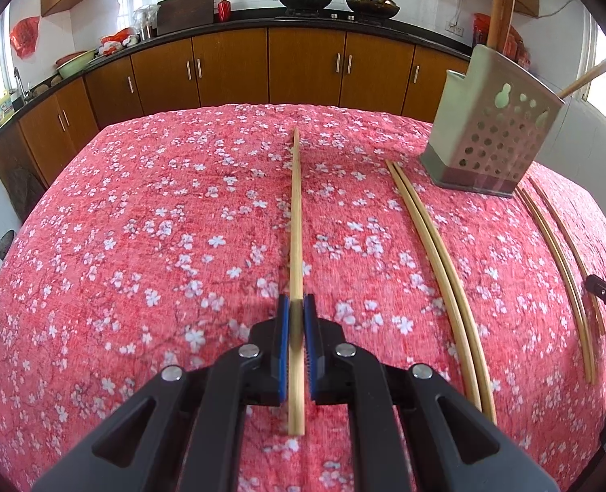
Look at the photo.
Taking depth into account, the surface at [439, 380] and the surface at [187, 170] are 23.0 centimetres apart.
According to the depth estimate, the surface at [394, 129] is 27.3 centimetres from the camera.
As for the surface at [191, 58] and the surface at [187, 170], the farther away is the surface at [191, 58].
